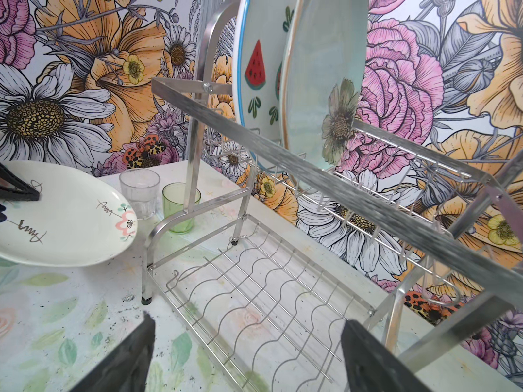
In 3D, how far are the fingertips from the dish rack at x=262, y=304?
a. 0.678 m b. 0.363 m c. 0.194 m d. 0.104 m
b

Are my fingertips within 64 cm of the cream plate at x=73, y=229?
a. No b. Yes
b

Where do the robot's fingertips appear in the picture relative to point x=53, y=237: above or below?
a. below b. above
a

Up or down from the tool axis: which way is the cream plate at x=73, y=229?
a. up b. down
b

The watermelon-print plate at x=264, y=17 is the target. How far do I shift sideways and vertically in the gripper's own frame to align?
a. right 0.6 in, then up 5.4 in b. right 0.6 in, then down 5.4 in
a

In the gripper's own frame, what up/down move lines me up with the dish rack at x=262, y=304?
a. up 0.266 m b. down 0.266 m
b

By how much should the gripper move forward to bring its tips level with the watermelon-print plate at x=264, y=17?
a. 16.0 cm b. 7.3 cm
a

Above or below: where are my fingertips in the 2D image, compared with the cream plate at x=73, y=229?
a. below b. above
a

